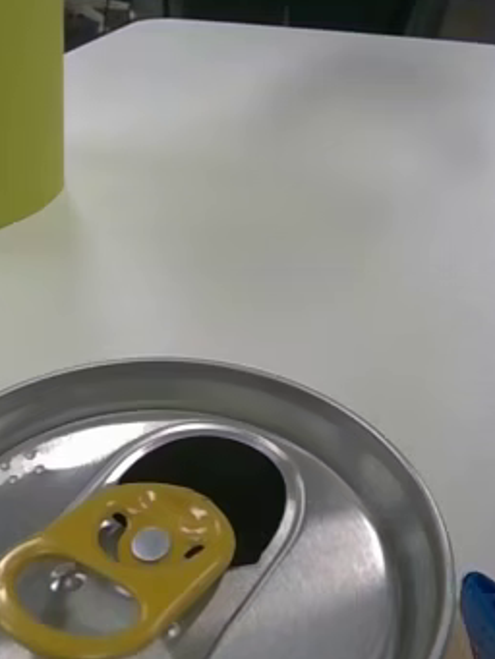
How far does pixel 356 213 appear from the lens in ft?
1.453

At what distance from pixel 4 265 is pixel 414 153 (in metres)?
0.292

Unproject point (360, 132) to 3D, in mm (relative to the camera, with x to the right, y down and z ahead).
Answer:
(81, -142, 568)

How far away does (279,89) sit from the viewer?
66.1 centimetres

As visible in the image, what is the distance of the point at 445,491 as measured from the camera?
25.1 centimetres

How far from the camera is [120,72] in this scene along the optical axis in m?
0.704

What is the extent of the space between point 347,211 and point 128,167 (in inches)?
5.89

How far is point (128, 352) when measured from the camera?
316 millimetres

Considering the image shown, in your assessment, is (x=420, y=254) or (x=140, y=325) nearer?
(x=140, y=325)

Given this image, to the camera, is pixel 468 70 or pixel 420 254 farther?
pixel 468 70

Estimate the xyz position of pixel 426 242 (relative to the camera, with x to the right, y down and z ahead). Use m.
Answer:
(0.094, -0.045, 0.413)

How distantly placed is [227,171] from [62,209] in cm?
11.4

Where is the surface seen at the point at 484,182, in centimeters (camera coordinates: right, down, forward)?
(14.6, -9.0, 48.7)

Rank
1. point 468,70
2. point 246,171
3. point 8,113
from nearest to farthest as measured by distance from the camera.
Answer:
point 8,113
point 246,171
point 468,70

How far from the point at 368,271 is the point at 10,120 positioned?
0.200m

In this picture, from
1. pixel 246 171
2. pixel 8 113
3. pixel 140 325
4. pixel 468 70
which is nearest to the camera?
pixel 140 325

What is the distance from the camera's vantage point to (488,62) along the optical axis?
2.441ft

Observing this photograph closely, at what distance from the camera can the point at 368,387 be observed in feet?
0.985

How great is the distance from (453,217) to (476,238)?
0.095ft

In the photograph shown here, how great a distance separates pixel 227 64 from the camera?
0.730m

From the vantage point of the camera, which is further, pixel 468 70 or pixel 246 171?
pixel 468 70

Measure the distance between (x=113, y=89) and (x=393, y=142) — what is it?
25.1cm

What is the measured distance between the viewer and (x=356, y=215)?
0.440 m
